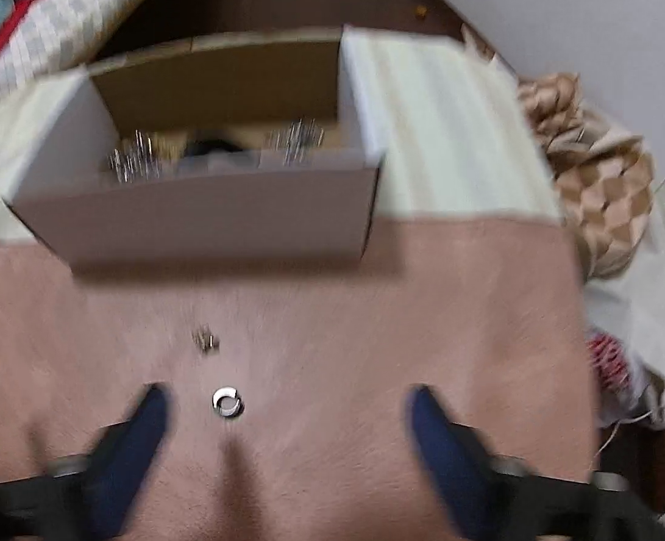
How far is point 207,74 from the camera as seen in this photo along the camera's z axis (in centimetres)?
21.1

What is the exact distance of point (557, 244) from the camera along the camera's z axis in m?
0.211

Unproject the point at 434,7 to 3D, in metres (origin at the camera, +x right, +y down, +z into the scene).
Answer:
(0.527, -1.251, 1.430)

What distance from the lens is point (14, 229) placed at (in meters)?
0.201

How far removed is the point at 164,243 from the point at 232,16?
161.8 centimetres

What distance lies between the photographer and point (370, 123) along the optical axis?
148 mm

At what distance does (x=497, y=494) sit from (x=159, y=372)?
15.7 cm

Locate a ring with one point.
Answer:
[228, 403]

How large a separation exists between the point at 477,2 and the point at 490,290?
1431mm

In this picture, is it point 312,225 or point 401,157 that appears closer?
point 312,225

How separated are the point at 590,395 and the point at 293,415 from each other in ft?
0.532

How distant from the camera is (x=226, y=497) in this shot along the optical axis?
0.138 meters

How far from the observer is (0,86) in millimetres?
320

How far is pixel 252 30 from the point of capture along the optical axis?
123.5 centimetres

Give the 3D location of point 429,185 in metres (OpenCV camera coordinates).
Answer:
(0.061, -0.053, 0.227)

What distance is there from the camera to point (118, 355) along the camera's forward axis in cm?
16.7

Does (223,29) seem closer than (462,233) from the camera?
No

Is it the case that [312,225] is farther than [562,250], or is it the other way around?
[562,250]
